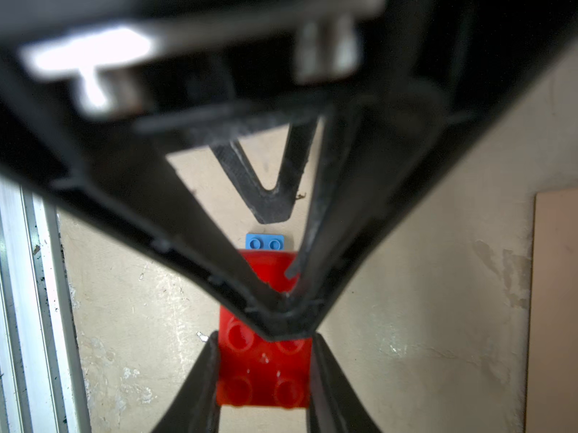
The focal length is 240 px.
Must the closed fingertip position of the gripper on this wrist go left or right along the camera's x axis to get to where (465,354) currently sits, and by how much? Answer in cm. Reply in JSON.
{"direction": "right", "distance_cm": 16.6}

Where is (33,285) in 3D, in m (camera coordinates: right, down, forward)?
(-0.227, 0.058, 0.195)

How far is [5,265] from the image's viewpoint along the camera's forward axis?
192 mm

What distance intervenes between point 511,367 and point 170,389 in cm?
30.5

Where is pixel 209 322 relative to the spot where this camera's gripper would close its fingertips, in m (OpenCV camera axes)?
(-0.062, 0.038, 0.115)

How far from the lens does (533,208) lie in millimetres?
248

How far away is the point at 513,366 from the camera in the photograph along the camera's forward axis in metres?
0.241

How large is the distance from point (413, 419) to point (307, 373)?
209 millimetres

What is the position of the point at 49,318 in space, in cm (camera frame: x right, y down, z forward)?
(-21.2, 8.4, 19.6)

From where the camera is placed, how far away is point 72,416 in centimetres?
19.6

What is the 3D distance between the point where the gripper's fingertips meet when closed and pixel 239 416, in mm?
166

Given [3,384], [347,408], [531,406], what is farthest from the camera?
[531,406]

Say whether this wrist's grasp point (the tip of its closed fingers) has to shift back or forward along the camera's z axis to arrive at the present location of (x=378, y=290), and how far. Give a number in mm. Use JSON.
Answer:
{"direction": "forward", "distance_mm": 133}

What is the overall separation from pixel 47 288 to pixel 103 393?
0.100m

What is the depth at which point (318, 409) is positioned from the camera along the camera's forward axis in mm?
79

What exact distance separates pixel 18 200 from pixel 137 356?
0.554 ft

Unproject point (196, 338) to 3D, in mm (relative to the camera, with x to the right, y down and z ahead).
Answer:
(-82, 100, 209)

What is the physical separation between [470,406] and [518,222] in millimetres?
161

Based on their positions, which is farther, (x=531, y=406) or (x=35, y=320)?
(x=531, y=406)

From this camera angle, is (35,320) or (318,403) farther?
(35,320)

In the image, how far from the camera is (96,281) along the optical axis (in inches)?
7.89

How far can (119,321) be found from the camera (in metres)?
0.202

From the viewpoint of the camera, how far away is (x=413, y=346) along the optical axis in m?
0.230

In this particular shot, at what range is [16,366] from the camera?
192 mm

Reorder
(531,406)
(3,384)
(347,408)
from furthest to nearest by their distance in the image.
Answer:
(531,406), (3,384), (347,408)

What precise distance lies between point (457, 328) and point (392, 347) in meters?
0.061
